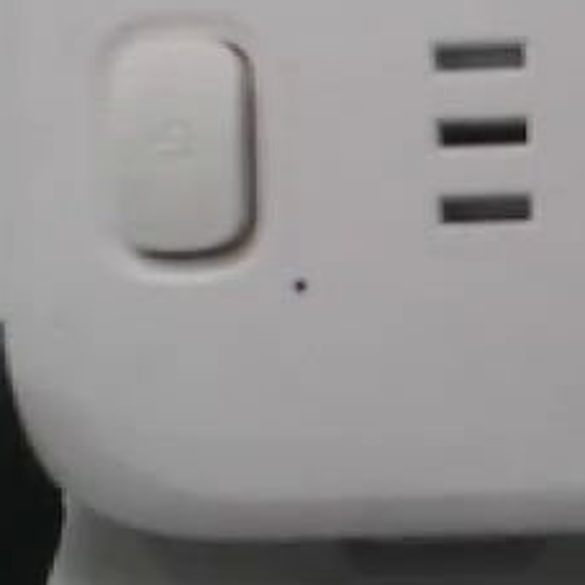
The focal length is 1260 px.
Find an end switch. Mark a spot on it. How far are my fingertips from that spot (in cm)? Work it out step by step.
Where the fingertips would meet: at (436, 459), depth ≈ 12.0 cm
End switch: at (175, 137), depth ≈ 9.9 cm
Forward = object depth − fingertip depth = 9.9 − 12.0 = -2.1 cm
Right of the fingertips ≈ -2.1 cm
Down from the fingertips ≈ -3.1 cm
Straight-line distance = √(forward² + right² + down²) = √((-2.1)² + (-2.1)² + (-3.1)²) = 4.3 cm
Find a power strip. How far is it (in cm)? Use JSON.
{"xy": [424, 78], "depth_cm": 9.8}
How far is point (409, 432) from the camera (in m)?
0.096
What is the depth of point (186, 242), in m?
0.098
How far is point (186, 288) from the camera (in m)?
0.098
